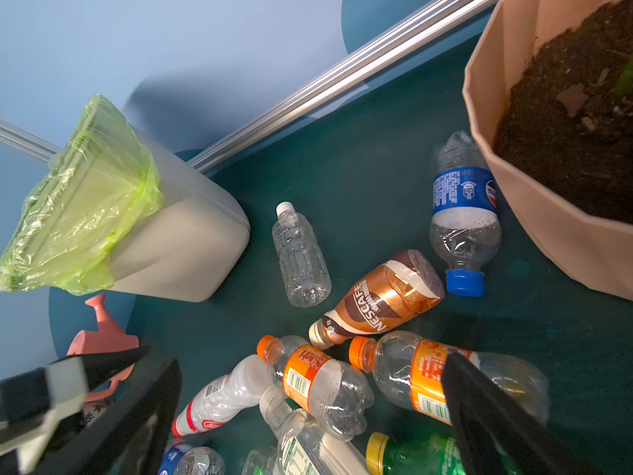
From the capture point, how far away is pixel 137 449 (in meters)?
0.08

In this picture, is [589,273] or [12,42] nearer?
[589,273]

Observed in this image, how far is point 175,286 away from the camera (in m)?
0.46

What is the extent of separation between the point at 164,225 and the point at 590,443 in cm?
47.5

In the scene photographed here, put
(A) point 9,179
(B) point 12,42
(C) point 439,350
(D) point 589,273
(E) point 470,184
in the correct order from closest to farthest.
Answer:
(D) point 589,273 → (C) point 439,350 → (E) point 470,184 → (B) point 12,42 → (A) point 9,179

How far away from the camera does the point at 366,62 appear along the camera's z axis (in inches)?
14.93

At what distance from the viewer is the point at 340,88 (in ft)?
1.36

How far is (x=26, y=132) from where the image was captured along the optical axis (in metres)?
0.60

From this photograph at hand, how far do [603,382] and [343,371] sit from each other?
201mm

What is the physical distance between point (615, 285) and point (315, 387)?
0.25 m

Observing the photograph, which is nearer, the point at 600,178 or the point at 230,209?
the point at 600,178

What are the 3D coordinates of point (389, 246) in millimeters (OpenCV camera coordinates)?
(94, 10, 353)

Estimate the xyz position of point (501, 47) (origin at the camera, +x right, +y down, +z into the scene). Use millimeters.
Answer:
(124, -120, 178)

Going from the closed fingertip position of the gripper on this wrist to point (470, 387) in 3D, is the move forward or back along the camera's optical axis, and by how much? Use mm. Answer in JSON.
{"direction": "back", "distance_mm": 17}

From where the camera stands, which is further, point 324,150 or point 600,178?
point 324,150

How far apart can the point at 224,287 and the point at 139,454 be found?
1.531 ft

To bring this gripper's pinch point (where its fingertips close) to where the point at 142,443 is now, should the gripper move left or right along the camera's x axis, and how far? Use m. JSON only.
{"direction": "left", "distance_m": 0.048}

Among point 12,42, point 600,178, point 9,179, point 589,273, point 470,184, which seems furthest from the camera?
point 9,179

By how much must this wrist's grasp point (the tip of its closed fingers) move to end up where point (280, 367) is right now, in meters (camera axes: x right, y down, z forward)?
(-0.037, 0.098, 0.223)

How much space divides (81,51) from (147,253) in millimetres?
372

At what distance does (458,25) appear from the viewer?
1.123 ft

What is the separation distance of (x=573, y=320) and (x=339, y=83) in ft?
1.26

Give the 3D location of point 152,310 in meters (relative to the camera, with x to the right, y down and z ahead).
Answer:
(-0.428, 0.178, 0.678)

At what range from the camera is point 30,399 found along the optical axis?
179 millimetres

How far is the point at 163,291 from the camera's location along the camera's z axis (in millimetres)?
450

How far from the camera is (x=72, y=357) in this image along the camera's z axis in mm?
200

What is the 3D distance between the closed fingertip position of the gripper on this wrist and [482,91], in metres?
0.19
